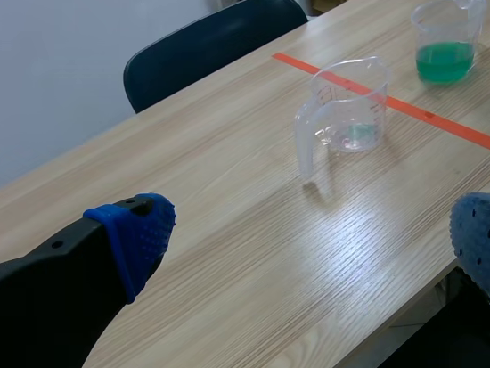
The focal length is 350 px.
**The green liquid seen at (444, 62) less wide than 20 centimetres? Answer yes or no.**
yes

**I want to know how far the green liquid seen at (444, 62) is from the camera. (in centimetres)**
47.3 centimetres

